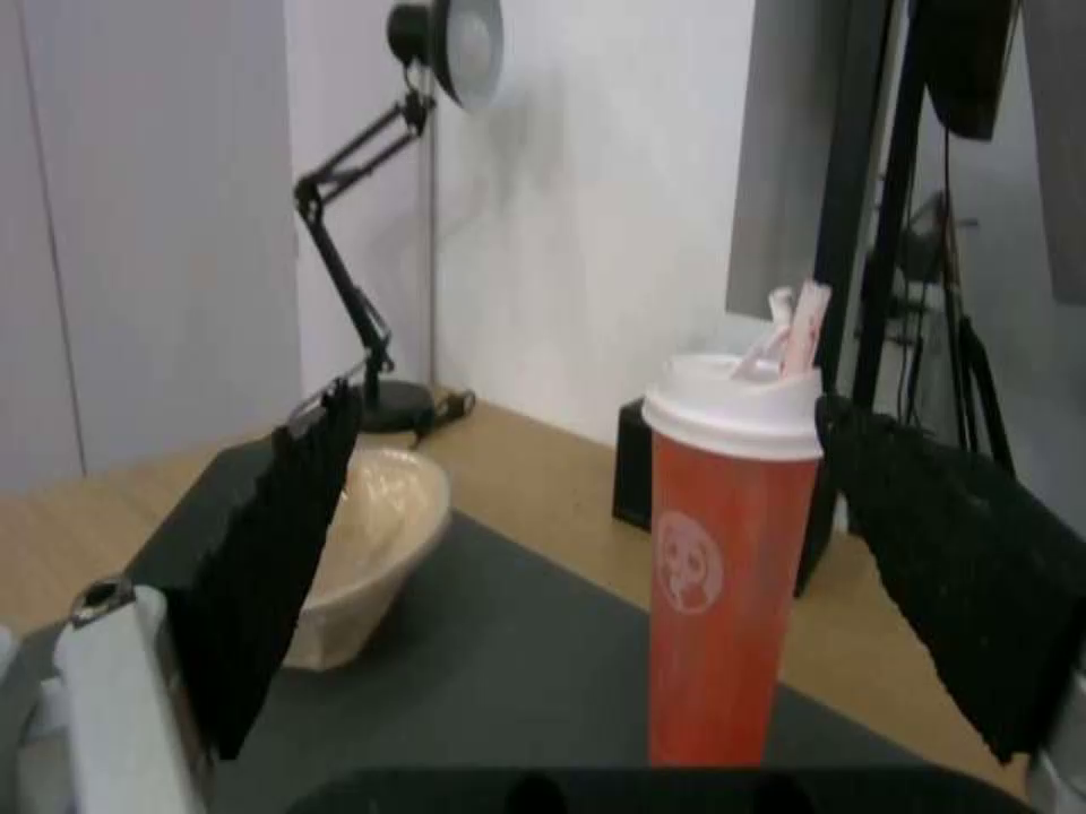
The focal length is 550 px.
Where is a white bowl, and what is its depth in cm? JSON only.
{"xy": [390, 521], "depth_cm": 48.7}
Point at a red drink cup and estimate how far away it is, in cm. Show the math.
Location: (737, 450)
Endpoints: (654, 560), (798, 560)
Apparent size = 798 - 654 = 144 px
True size ~ 6.7 cm
Depth = focal length * true size / apparent size = 550 * 6.7 / 144 = 25.6 cm
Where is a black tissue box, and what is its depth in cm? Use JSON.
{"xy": [631, 507], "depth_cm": 59.1}
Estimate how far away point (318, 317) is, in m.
1.170
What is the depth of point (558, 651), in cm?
42.1
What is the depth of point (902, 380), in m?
1.585
